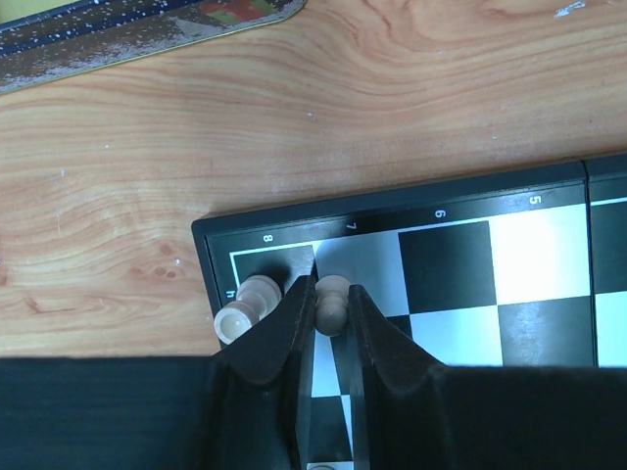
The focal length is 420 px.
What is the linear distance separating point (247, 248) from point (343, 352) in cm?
5.5

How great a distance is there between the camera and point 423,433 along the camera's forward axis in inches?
1.55

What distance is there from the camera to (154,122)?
17.6 centimetres

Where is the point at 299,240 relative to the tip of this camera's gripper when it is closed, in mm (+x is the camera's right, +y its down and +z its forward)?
(-12, -18, 9)

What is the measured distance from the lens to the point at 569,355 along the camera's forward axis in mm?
148

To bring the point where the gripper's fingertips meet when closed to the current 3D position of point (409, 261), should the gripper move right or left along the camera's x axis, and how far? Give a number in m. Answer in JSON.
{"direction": "right", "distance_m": 0.028}

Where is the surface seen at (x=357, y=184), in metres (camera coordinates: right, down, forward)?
(0.017, -0.020, 0.165)

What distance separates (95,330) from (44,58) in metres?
0.121

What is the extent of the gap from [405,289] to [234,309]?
62 mm

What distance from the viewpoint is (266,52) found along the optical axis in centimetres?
16.1

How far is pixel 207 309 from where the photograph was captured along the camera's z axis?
19.1cm

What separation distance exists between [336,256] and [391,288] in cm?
2.4

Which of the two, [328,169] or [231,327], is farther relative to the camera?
[328,169]

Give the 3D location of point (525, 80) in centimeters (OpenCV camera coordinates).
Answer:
(7.5, -5.5, 14.6)

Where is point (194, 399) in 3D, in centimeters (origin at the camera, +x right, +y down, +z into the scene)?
(-0.9, 1.3, 3.3)

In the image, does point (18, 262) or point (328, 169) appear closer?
point (328, 169)

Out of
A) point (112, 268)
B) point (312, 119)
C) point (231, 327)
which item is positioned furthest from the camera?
point (112, 268)

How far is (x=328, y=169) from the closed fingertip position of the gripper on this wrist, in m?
0.049

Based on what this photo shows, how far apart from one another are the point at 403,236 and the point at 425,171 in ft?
0.093

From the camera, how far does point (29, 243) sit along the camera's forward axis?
200mm

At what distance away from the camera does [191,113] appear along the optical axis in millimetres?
172

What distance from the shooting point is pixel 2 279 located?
0.682 ft

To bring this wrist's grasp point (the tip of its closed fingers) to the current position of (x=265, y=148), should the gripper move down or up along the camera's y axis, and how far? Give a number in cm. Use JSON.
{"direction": "up", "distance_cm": 5.4}

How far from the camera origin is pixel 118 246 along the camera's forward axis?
0.192 meters

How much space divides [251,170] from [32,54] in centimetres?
8.0

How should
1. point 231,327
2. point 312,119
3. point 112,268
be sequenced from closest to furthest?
point 231,327 → point 312,119 → point 112,268

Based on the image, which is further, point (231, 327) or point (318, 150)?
point (318, 150)
